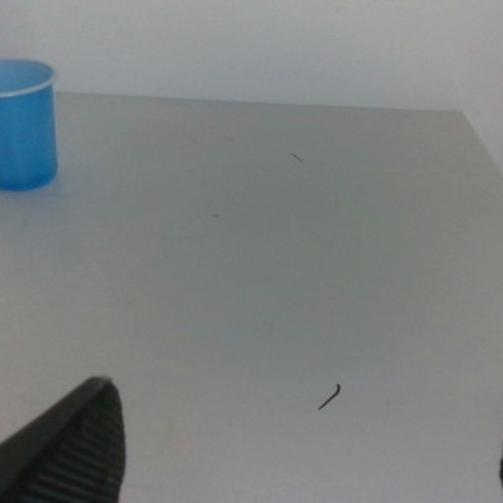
- the cup at (0,88) gripper-relative location: 21 centimeters to the left / 2 centimeters up / 36 centimeters forward
